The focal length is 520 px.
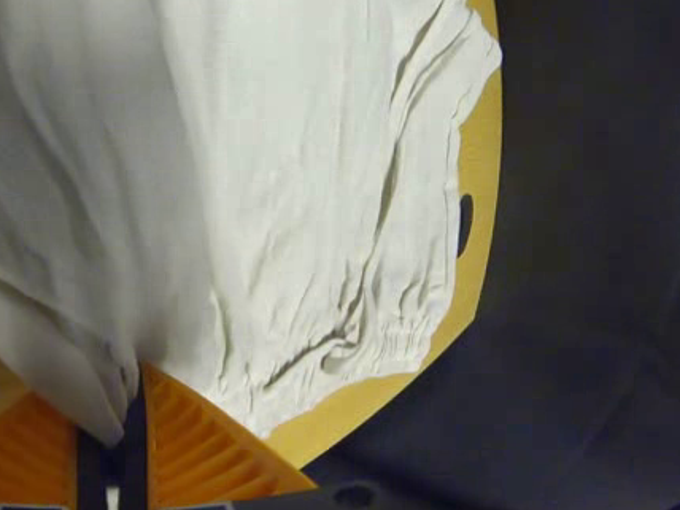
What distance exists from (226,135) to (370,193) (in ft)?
0.37

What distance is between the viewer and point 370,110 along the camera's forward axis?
23.9 cm

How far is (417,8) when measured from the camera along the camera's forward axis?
27.0 cm

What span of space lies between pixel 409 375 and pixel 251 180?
0.28 metres

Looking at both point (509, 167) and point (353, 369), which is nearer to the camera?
point (353, 369)

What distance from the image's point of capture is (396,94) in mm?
261

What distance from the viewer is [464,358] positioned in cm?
57.6

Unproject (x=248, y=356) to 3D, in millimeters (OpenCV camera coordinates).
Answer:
(-34, 47, 203)

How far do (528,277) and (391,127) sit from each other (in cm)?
33.8

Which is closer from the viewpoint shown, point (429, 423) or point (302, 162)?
point (302, 162)

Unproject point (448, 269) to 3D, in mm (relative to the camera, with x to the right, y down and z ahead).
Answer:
(81, 15, 372)

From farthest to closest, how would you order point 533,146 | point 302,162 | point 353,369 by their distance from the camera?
point 533,146
point 353,369
point 302,162

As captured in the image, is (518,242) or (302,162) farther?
(518,242)

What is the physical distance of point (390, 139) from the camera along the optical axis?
0.26 metres

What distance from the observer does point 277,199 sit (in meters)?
0.19

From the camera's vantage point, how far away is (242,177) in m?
0.17

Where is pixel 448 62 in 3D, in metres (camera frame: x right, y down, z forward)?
(0.080, -0.129, 0.307)

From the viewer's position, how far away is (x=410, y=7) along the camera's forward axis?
26.5cm

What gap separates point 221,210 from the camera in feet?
0.53

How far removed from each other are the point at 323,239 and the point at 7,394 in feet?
0.48

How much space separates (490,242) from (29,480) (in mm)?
545

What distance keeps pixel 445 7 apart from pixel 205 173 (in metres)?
0.23

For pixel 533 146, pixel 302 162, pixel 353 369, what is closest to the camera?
pixel 302 162
